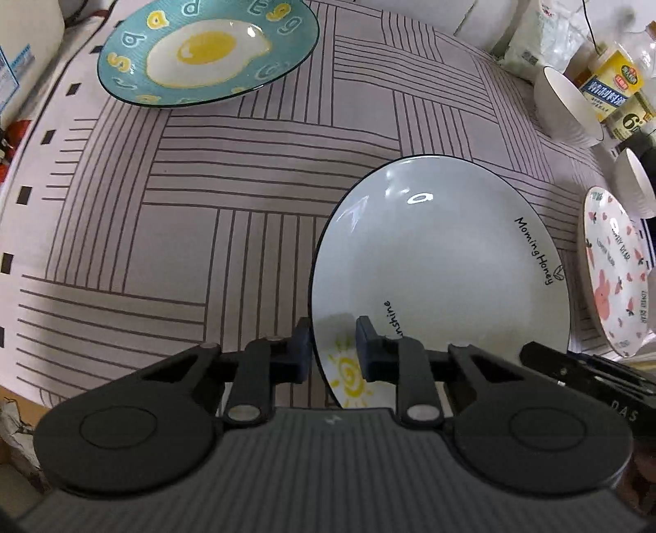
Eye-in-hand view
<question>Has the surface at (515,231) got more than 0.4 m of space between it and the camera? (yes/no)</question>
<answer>no</answer>
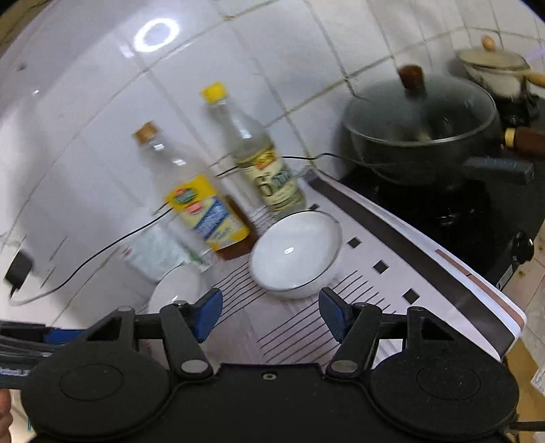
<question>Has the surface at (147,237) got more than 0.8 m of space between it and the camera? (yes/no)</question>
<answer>no</answer>
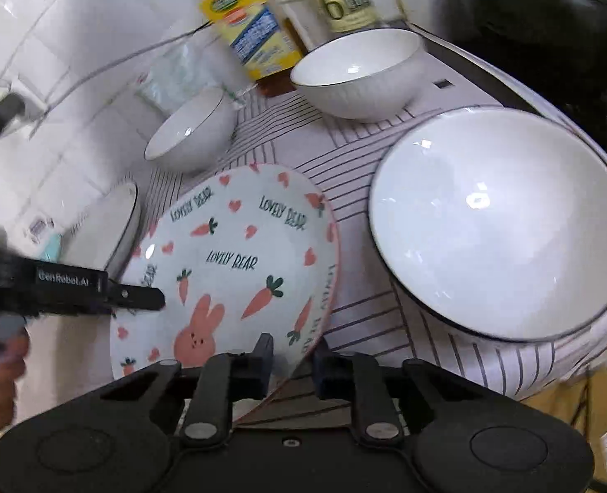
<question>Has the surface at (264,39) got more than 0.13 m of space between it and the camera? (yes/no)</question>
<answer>yes</answer>
